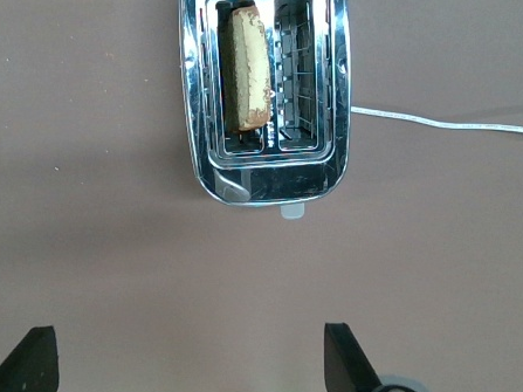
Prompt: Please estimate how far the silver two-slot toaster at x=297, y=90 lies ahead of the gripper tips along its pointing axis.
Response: Around 366 millimetres forward.

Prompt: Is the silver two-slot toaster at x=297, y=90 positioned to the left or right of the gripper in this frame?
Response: Easy: right.

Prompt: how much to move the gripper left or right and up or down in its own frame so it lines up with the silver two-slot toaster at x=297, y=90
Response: It's 101 millimetres right and 106 millimetres up.

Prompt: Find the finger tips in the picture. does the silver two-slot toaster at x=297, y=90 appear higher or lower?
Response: In the picture, the silver two-slot toaster at x=297, y=90 appears higher than the finger tips.

